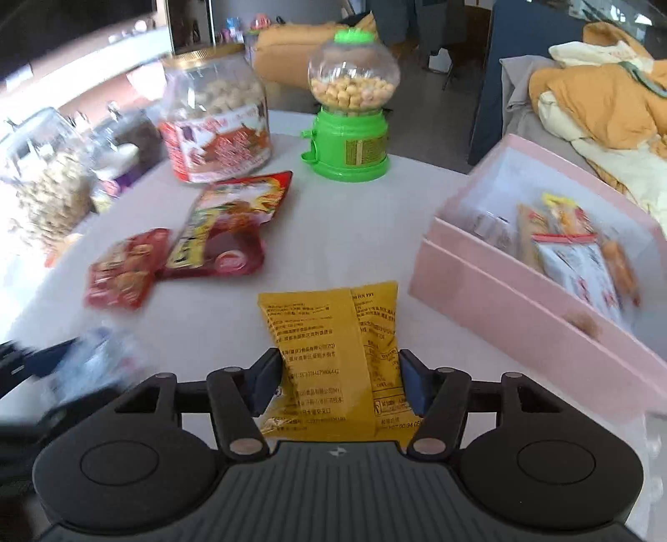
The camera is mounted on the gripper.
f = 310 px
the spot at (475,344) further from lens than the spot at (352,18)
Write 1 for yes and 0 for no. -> 0
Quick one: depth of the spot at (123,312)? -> 196 millimeters
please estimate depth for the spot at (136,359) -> 172 millimeters
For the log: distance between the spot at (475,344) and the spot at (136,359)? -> 225 millimeters
